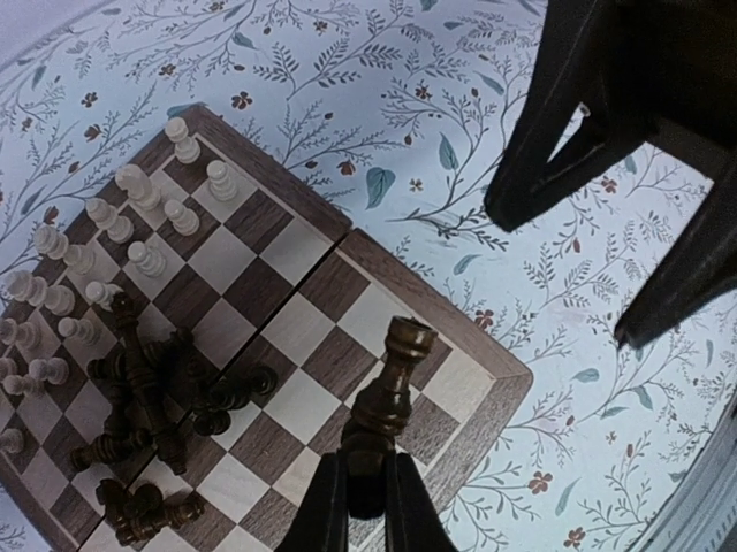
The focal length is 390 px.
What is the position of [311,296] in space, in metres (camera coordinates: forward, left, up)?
(0.213, 0.029, -0.014)

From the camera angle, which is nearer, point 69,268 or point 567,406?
point 69,268

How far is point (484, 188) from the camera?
275mm

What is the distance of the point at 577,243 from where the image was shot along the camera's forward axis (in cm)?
27.4

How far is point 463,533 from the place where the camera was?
210 millimetres

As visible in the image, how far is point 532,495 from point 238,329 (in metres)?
0.219

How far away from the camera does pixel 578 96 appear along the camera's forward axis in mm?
96

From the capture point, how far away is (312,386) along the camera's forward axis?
0.657ft

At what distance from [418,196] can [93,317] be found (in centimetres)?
22.4

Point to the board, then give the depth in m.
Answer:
(455, 331), 0.218 m

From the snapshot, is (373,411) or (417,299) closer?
(373,411)

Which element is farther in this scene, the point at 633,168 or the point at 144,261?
the point at 633,168

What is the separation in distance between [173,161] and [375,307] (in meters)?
0.157

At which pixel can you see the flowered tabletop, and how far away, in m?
(380, 115), 0.280 m

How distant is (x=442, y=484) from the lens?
19.5 cm

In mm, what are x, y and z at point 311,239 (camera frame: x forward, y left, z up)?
(221, 30, 17)

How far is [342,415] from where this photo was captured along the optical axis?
19.8 centimetres

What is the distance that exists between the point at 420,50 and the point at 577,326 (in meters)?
0.262

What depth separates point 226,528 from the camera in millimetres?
173
